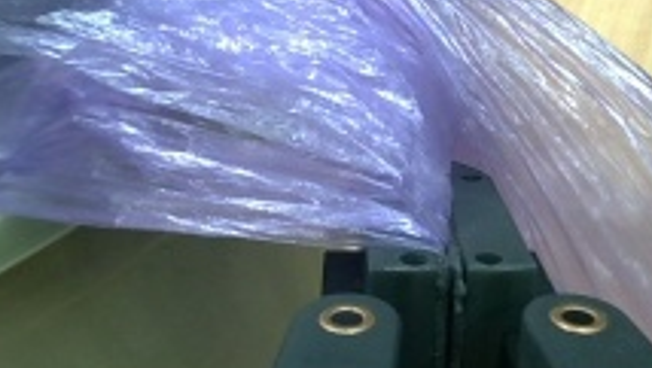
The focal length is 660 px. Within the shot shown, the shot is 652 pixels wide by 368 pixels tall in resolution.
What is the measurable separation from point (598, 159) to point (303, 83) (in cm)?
6.4

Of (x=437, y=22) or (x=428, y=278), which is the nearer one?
(x=428, y=278)

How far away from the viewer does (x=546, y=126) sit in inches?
5.12

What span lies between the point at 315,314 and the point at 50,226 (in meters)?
0.052

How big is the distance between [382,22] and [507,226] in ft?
0.161

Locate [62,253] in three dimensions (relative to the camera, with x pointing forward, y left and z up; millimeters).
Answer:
(120, 46, -13)

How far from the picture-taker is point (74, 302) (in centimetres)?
13.1

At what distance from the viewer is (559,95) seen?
0.437ft

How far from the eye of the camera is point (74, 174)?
0.332 feet

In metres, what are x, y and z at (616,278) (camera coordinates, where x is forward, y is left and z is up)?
(0.131, -0.060, -0.019)

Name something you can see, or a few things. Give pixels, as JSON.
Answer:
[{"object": "film", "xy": [257, 71]}]

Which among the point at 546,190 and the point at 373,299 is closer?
the point at 373,299

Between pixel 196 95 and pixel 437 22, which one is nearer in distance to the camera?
pixel 196 95

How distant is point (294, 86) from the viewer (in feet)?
0.354

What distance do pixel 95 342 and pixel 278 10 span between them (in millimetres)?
79

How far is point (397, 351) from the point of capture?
68mm

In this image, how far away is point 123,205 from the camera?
10.0cm

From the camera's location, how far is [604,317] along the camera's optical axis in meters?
0.073
